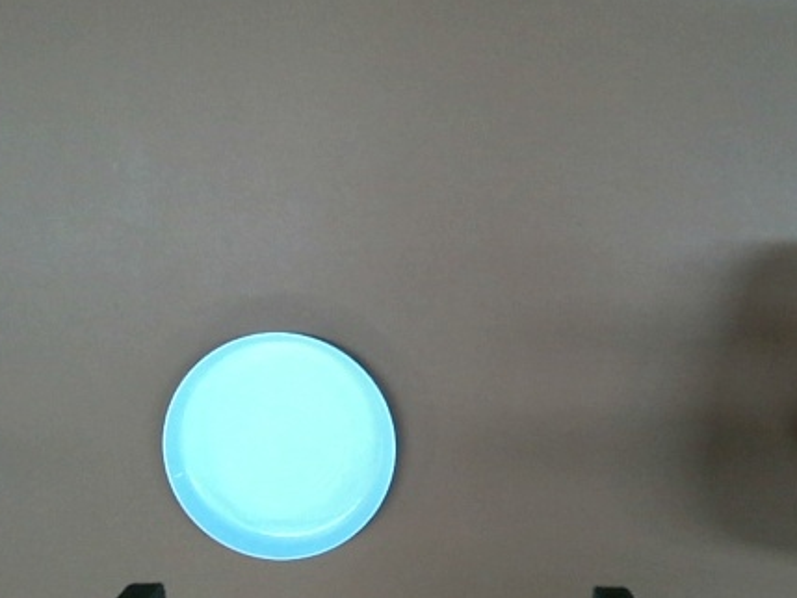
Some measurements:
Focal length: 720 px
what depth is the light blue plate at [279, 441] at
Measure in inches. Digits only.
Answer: 23.2
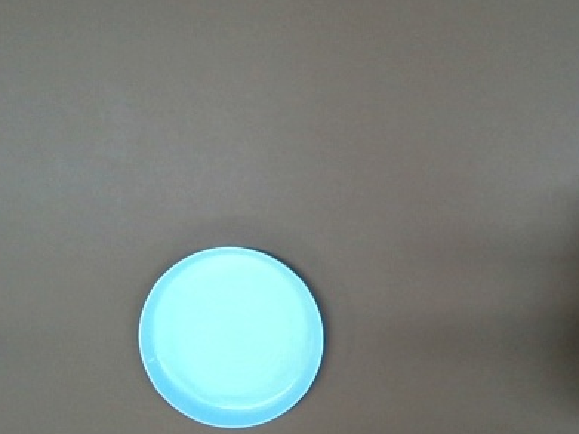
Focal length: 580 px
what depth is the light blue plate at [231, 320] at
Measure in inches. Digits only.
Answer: 23.3
